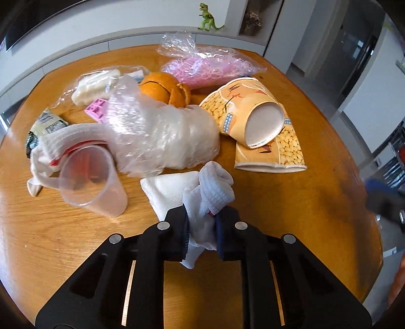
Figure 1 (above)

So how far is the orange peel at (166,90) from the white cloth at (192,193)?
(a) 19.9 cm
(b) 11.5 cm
(b)
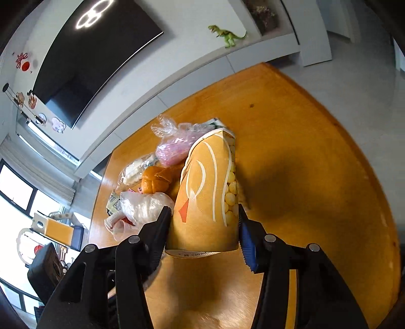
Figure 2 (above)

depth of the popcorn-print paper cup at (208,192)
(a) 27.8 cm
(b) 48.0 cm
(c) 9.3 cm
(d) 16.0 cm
(c)
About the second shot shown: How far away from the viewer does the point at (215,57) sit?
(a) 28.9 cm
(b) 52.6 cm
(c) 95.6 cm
(c)
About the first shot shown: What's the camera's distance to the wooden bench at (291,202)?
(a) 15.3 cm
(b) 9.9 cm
(a)
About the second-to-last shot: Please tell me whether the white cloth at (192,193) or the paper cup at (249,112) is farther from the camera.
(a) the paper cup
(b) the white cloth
(a)
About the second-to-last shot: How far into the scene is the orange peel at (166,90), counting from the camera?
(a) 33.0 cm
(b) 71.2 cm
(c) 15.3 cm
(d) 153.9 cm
(c)
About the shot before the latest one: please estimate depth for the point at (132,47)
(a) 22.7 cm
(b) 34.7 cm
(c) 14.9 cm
(b)
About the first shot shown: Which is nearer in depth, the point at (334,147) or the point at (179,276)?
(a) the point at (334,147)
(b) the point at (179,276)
(b)
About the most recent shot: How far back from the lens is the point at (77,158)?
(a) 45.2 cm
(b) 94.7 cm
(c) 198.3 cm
(c)
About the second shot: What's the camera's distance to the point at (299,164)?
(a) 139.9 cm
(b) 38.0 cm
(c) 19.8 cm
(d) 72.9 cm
(c)
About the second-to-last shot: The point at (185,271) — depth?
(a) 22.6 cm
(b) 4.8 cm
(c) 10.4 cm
(c)
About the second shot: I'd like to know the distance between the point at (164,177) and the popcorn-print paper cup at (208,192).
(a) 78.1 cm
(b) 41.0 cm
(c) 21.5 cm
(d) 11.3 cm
(c)
